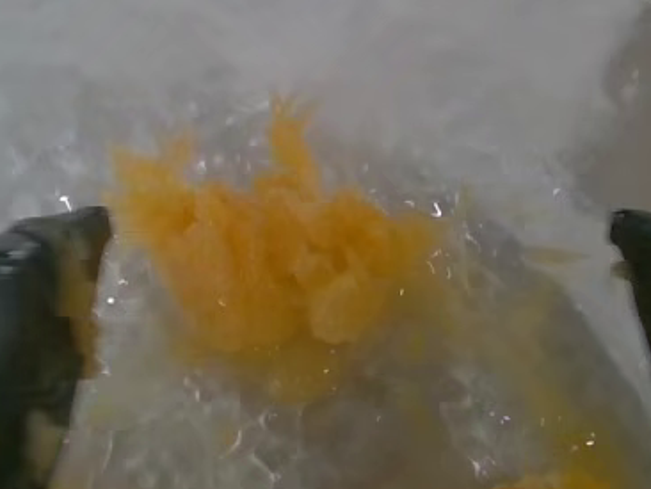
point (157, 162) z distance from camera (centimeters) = 14
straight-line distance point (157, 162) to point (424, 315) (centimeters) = 6
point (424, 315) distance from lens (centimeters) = 13
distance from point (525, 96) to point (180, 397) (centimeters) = 9
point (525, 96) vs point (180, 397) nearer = point (180, 397)
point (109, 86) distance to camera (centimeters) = 15
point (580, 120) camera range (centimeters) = 15
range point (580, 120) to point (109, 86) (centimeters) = 10
